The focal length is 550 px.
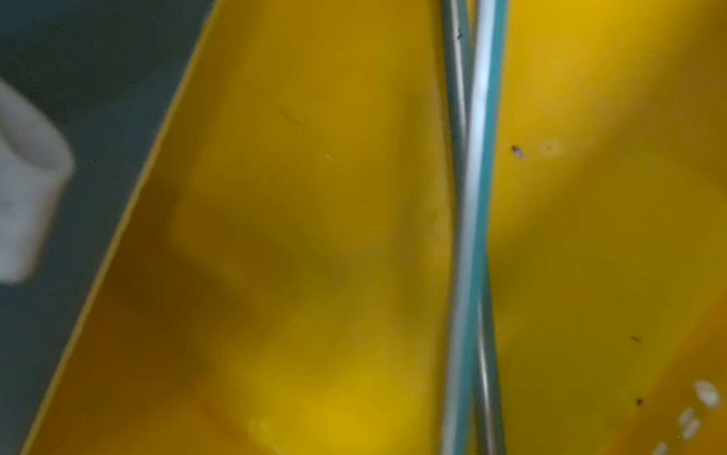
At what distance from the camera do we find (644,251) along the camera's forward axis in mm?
134

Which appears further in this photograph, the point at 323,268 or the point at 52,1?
the point at 323,268

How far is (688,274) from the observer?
0.429 ft

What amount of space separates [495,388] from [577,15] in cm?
9.3

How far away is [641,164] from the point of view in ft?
0.433

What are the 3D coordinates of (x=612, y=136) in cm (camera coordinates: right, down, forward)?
(6.3, -2.2, 13.4)

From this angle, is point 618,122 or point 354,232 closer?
point 618,122

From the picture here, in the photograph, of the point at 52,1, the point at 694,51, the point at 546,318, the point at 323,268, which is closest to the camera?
the point at 52,1

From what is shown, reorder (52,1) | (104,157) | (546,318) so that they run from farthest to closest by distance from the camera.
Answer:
(546,318)
(104,157)
(52,1)

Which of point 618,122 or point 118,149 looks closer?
point 118,149

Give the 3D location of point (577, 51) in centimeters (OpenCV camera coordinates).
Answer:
(5.5, -4.2, 13.5)

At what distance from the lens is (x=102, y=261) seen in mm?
103

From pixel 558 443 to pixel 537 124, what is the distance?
3.13 inches

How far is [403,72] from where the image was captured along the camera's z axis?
0.152 metres

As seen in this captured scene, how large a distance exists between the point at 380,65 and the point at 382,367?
8.2 cm

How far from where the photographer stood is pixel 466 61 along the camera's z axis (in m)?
0.141

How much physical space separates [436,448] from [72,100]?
128 millimetres

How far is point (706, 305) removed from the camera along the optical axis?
0.130 m

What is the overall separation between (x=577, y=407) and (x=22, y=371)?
12.6 cm

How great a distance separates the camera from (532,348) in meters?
0.147

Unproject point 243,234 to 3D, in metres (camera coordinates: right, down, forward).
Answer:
(-0.037, 0.002, 0.176)

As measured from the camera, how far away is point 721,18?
0.399 feet

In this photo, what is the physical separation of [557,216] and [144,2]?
10.7 centimetres
